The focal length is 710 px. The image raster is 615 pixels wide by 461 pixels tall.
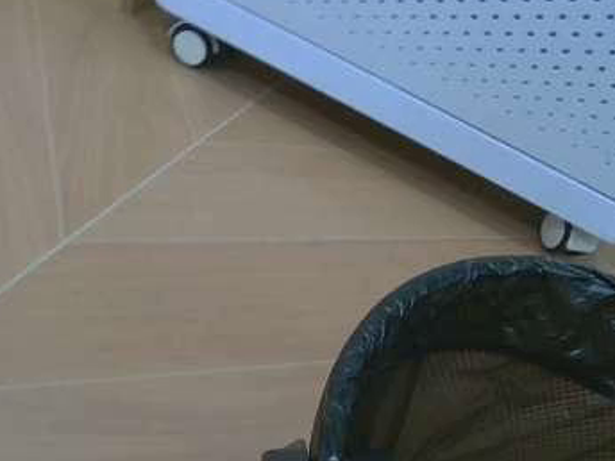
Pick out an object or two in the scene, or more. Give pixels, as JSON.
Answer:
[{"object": "bin", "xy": [571, 454]}]

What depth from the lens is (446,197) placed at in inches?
30.80

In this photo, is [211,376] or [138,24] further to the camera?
[138,24]

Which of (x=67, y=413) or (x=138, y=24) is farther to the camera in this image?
(x=138, y=24)

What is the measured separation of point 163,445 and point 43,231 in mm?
217

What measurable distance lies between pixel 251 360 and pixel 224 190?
0.666ft

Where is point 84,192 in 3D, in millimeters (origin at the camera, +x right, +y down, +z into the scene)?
(-194, -33, 616)

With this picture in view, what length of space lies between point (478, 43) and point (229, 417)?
0.417 meters

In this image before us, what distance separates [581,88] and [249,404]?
0.415 meters

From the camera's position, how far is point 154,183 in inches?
25.64

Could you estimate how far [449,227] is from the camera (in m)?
0.741

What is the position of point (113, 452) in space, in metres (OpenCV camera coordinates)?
(-0.125, 0.143, 0.439)

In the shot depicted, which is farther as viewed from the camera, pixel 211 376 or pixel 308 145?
pixel 308 145

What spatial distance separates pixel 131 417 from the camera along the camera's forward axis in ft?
1.515

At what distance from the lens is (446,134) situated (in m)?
0.728

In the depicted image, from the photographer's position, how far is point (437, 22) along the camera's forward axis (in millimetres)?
682

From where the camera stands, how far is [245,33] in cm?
77.1

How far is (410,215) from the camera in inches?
28.97
